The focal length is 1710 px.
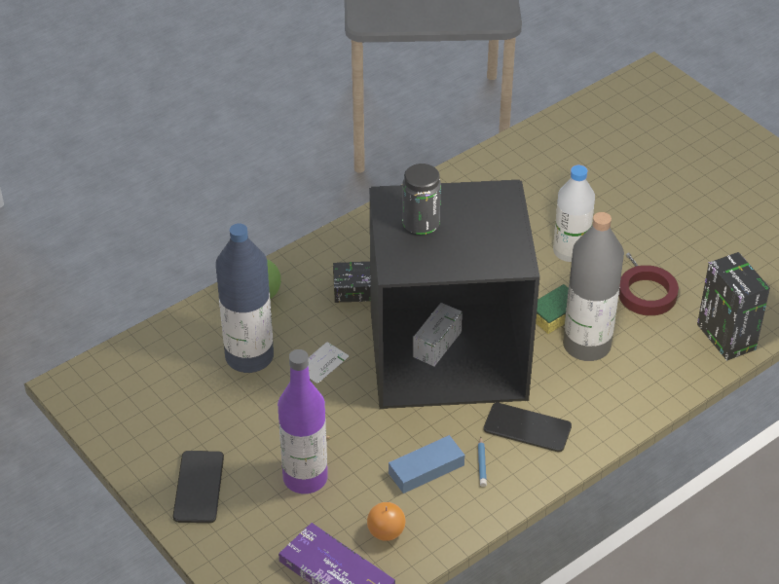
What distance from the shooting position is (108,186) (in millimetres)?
4506

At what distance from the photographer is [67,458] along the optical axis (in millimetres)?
3865

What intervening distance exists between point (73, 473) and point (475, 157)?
3.856 ft

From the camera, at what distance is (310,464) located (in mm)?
2811

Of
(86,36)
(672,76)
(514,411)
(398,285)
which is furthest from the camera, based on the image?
(86,36)

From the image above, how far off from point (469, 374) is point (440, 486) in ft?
0.825

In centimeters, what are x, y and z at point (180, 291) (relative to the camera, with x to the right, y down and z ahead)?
(-51.7, -0.1, 423.5)

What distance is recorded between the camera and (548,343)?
3.104 m

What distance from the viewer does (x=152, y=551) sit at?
368.8cm

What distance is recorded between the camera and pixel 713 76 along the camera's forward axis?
482.7 cm

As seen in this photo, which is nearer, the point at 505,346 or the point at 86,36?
the point at 505,346

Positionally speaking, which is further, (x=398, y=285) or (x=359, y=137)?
(x=359, y=137)

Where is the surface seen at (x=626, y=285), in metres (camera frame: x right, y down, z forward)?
(0.439, -0.012, 3.172)

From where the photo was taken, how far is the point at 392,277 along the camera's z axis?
278.5 cm

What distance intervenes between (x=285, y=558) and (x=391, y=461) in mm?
256

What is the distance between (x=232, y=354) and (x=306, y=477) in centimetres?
31.3

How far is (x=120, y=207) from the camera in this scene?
175.11 inches
